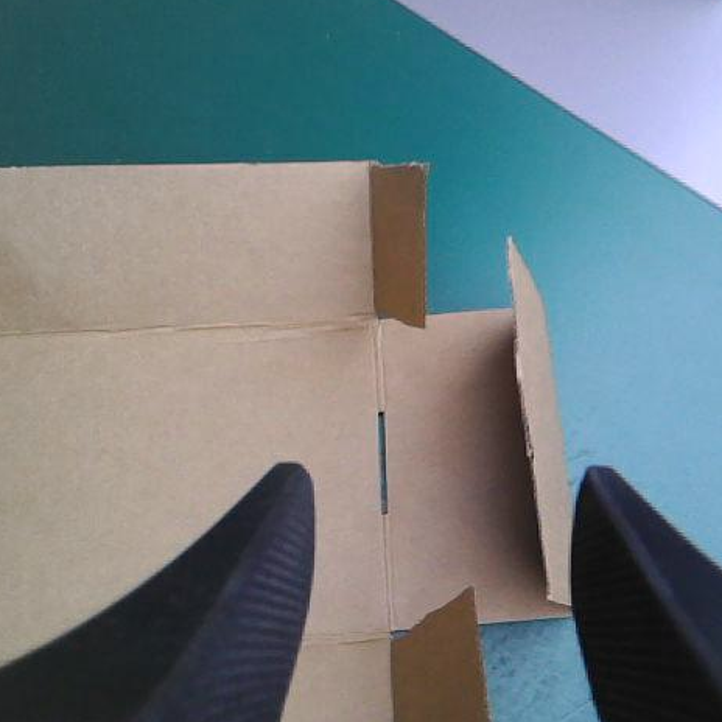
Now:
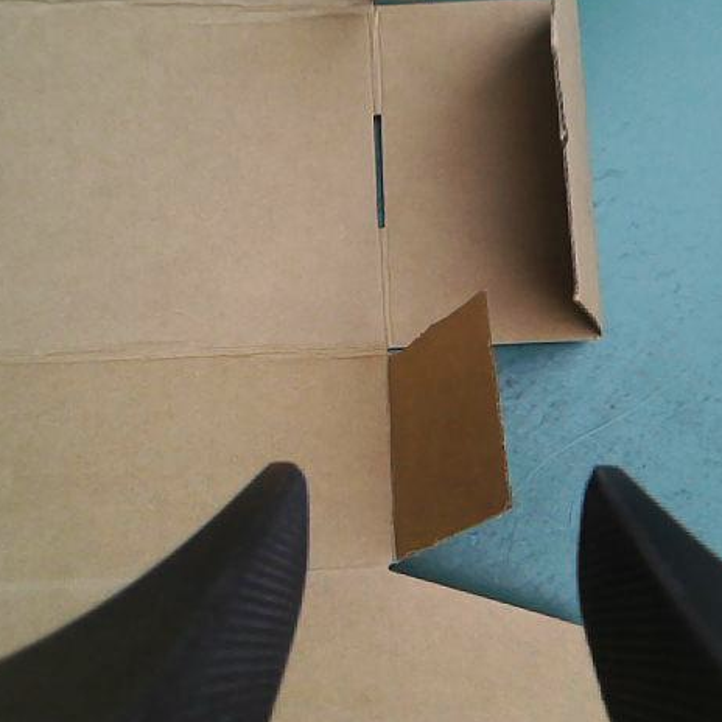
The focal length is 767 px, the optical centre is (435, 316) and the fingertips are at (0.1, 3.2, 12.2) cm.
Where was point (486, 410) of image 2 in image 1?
[475, 699]
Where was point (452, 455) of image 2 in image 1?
out of view
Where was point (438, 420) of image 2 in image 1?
[435, 711]
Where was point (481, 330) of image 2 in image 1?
[469, 625]
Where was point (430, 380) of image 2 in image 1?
[427, 669]
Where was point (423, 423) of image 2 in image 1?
[421, 712]
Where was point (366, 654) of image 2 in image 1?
out of view
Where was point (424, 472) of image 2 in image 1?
out of view
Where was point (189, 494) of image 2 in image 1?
out of view
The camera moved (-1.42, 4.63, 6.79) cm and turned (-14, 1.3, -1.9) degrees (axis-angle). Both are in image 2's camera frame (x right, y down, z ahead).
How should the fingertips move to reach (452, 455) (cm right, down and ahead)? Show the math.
Same point in image 1: out of view, so can't triangulate
Estimated depth ≈ 30.2 cm
Right of the camera = (x - centre x) * depth / focal length = (452 - 435) * 30.2 / 767 = 0.7 cm
Down from the camera = (y - centre y) * depth / focal length = (455 - 316) * 30.2 / 767 = 5.5 cm
Offset = (right, down, depth) - fingertips = (0.7, 5.5, 30.2) - (0.1, 3.2, 12.2) = (0.6, 2.3, 18.0) cm
Between the fingers? no
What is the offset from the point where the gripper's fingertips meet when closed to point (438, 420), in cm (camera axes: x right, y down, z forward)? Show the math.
Same point in image 1: (435, 711)
Lens distortion: small
Without the rotation = (435, 711) rotated by (14, -1.3, 1.9) degrees = (409, 496)
Shift in y = 496 - 420 = 76 px
Pixels from centre = 496 - 316 = 180 px
Depth = (focal length * move down - pixels from centre * move ahead) / shift = (767 * 4.63 - 180 * 6.79) / 76 = (3551.21 - 1222.2) / 76 = 2329.01 / 76 = 30.6 cm
Right of the camera = (x - centre x) * depth / focal length = (438 - 435) * 30.6 / 767 = 0.1 cm
Down from the camera = (y - centre y) * depth / focal length = (420 - 316) * 30.6 / 767 = 4.1 cm
Offset = (right, down, depth) - fingertips = (0.1, 4.1, 30.6) - (0.1, 3.2, 12.2) = (0.0, 0.9, 18.4) cm
Between the fingers? no
